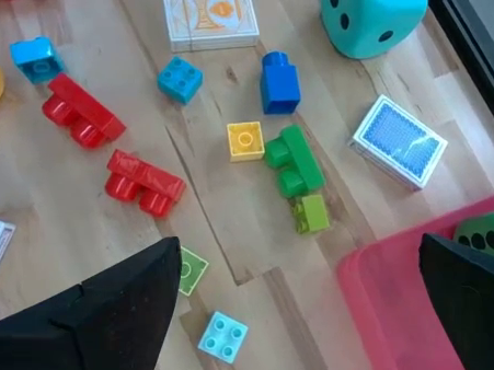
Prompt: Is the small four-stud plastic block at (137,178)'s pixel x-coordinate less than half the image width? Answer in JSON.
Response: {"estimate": "yes"}

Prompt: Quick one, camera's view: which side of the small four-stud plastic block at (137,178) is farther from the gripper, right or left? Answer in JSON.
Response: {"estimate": "left"}

